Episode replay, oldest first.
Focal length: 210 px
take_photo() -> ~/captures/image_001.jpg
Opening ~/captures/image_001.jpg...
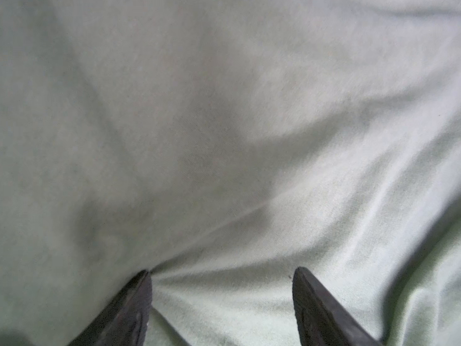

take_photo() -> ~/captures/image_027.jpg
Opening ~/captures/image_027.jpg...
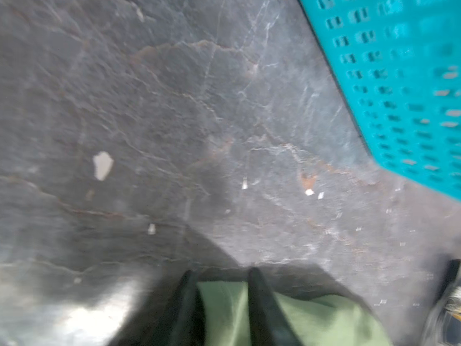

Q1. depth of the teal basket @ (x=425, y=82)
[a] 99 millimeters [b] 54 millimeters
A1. [a]

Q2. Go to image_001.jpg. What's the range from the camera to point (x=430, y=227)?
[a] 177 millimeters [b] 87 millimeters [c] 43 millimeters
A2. [a]

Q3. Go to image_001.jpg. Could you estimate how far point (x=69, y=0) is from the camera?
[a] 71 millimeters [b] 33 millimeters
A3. [a]

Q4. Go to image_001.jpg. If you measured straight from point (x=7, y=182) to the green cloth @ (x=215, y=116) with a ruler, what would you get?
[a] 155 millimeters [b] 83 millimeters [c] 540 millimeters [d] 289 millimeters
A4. [b]

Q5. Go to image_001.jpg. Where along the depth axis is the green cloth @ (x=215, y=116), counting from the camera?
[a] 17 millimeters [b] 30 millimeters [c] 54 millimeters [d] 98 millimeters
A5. [d]

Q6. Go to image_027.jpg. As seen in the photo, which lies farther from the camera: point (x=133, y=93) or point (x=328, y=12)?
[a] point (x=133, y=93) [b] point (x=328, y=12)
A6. [b]

